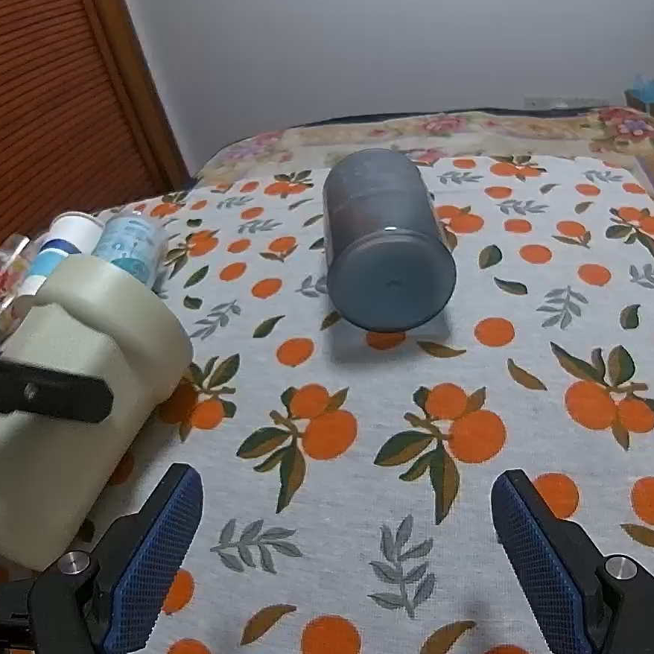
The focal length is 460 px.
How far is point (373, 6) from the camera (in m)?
1.633
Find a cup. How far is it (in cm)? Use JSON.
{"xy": [51, 477], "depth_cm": 15.7}
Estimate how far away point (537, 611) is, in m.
0.081
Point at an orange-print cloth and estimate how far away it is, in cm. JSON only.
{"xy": [508, 451], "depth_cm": 17.8}
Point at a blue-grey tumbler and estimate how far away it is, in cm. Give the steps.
Position in the image: (389, 258)
Edges: (325, 243), (444, 238)
Apparent size = sqrt((444 - 325)**2 + (243 - 238)**2) = 119 px
True size ~ 5.8 cm
Distance from the camera = focal length * true size / apparent size = 460 * 5.8 / 119 = 22.4 cm
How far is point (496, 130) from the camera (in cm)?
112.0
